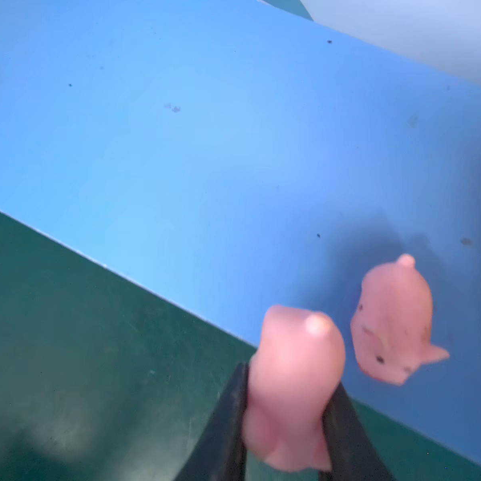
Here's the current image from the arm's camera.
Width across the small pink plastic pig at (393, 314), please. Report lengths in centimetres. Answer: 3.5 cm
